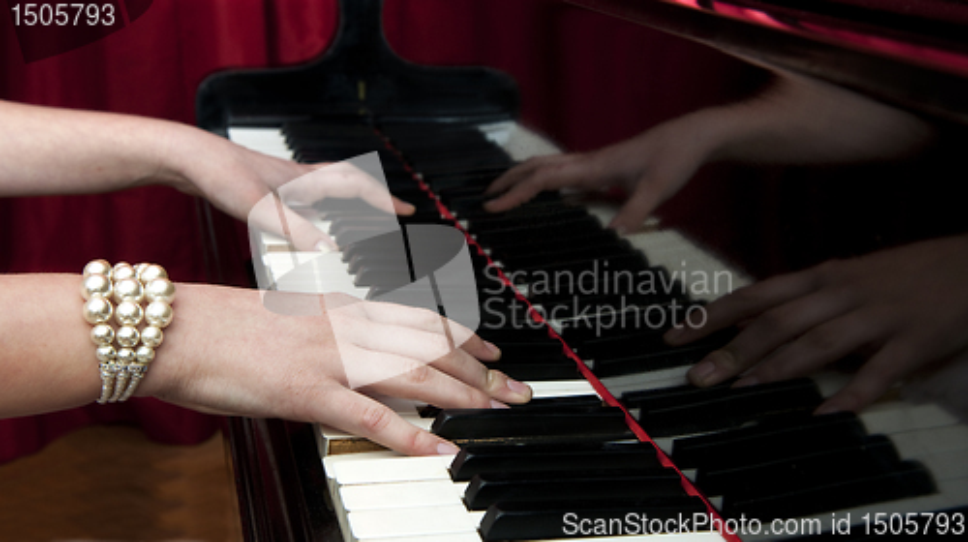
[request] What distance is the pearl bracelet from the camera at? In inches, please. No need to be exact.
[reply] 21 inches
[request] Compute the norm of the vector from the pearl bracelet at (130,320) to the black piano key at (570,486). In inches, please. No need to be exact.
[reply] 8 inches
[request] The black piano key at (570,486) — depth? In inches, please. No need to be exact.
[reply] 20 inches
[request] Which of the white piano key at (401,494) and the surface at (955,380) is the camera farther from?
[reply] the white piano key at (401,494)
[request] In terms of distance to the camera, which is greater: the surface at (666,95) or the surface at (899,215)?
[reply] the surface at (666,95)
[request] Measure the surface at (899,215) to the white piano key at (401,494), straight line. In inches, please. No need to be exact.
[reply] 9 inches
